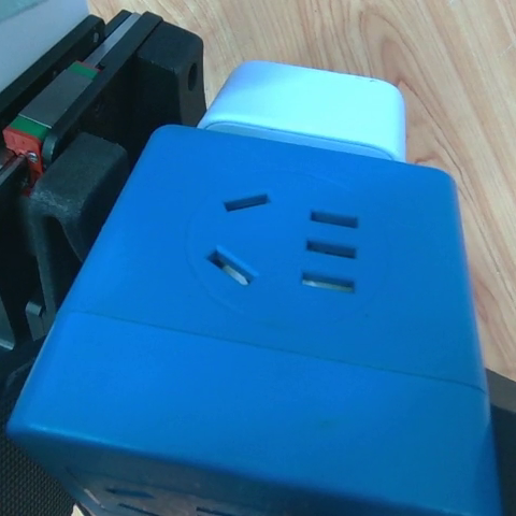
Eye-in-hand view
**Question:** What forward advance puts the fingertips level with the white plug at (284, 102), in cm?
**Answer:** 0.6 centimeters

**Question:** lateral delta fingertips to the white plug at (284, 102)
Report lengths in cm.
**Answer:** 1.2 centimeters to the right

**Question:** what depth is the blue cube socket at (255, 384) at
[A] 6.3 centimeters
[B] 12.0 centimeters
[C] 1.7 centimeters
[D] 3.3 centimeters
**Answer:** A

